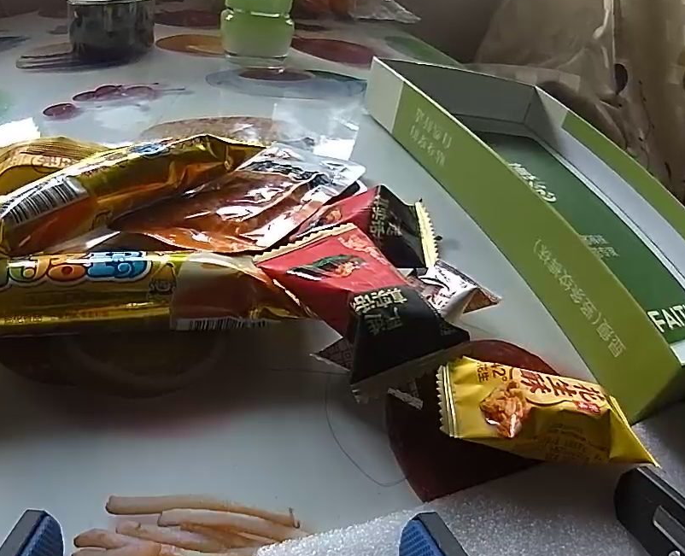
Estimate depth: pixel (374, 462). (in centimeters)
13.8 centimeters

Find the depth of the green-lidded jar at (257, 15). (in centimeters)
34.7 centimeters

How far back from the lens is the dark jar at (112, 20), in centimeters?
33.4 centimeters

Find which of pixel (315, 553) and pixel (409, 170) lies farther from the camera.
pixel (409, 170)

Identify whichever of pixel (615, 451) and pixel (607, 179) lies farther from the camera.
pixel (607, 179)

Find the distance between pixel (267, 158) and the camera. (in centimeters)
24.0 centimeters

Along the viewing direction, how far away is pixel (423, 145), in centimeters?
27.7 centimeters

